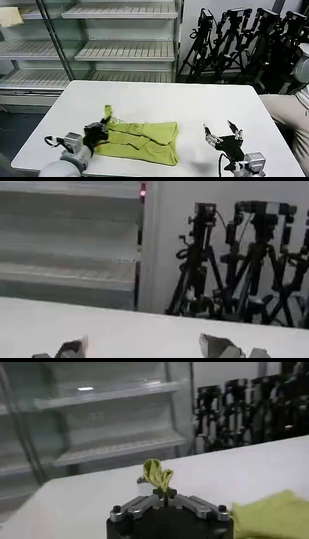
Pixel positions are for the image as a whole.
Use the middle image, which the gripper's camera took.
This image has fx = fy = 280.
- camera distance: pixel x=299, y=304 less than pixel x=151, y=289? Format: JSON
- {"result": true}
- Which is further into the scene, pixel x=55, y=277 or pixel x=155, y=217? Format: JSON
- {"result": "pixel x=155, y=217"}
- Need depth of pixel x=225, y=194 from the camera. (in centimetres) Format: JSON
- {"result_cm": 158}
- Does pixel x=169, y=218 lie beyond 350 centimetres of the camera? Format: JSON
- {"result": false}
